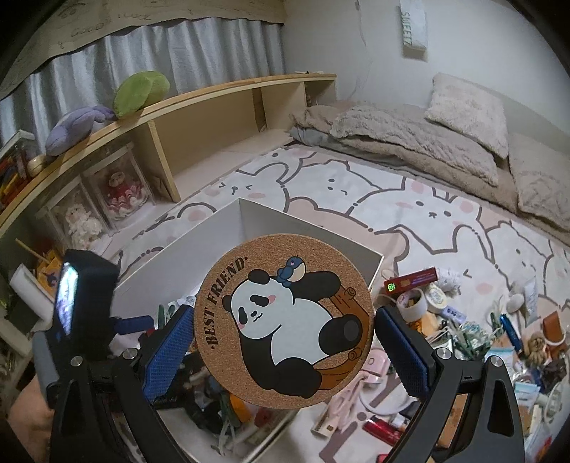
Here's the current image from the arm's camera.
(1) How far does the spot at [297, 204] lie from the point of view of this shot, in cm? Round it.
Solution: 56 cm
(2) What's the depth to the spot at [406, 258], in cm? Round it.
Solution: 40 cm
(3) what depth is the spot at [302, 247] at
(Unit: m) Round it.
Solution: 0.12 m
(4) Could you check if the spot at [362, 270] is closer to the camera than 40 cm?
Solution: yep
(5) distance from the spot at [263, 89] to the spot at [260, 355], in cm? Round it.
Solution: 116 cm
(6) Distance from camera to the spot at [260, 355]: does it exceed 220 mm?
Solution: nope
